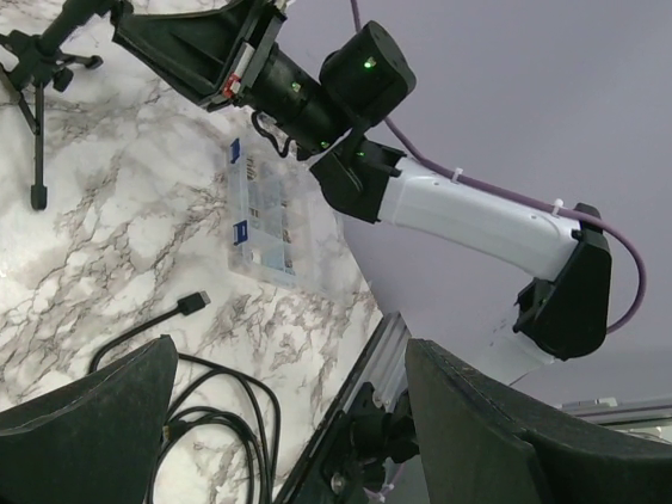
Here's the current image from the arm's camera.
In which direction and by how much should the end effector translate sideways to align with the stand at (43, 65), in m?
left 0.228 metres
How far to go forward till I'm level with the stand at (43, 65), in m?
0.328 metres
